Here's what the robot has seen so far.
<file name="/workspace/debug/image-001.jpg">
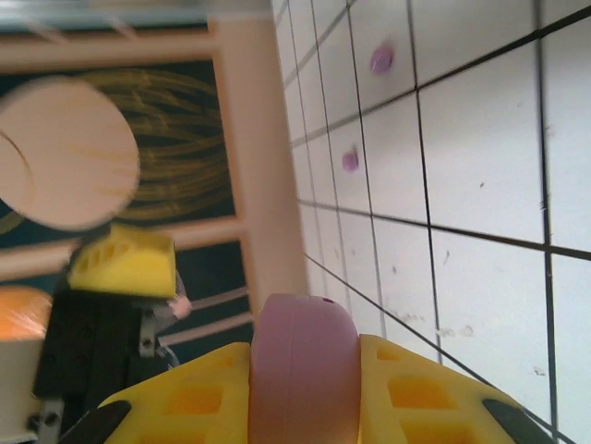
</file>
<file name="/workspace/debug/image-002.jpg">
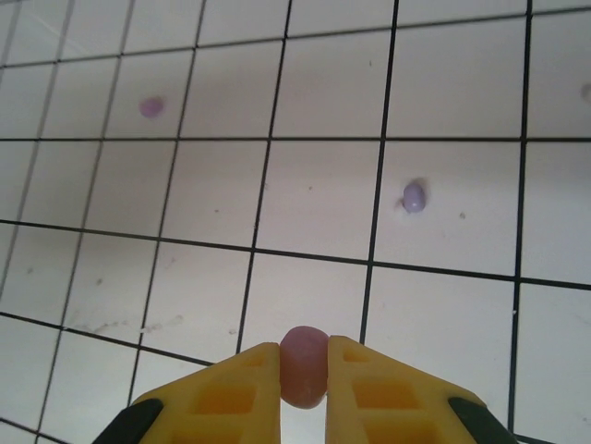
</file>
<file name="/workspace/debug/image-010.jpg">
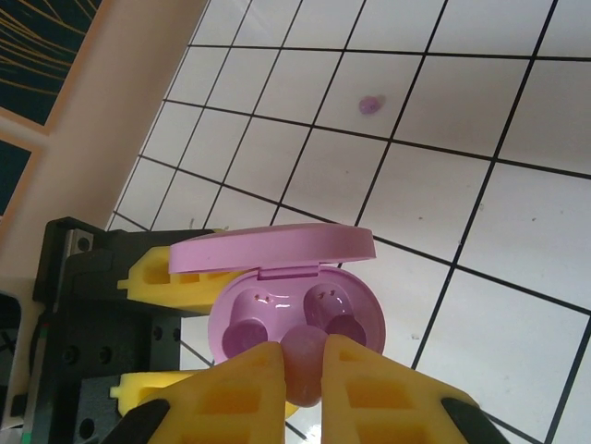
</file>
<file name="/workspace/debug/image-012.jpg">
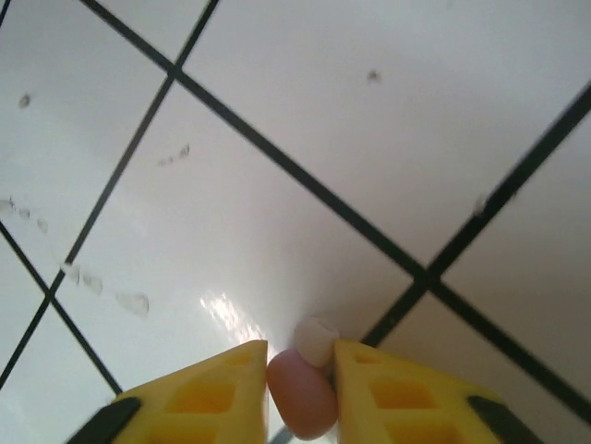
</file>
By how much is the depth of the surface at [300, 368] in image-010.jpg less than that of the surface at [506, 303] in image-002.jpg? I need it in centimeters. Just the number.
15.9
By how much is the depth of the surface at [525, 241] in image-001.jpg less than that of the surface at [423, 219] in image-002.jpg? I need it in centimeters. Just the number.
8.1
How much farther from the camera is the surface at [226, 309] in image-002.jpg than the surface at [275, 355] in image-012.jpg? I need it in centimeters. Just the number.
20.8
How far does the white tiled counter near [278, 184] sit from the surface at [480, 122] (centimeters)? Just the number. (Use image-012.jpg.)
5.2
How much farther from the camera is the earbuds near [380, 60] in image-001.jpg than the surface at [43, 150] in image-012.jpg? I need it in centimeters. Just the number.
14.0
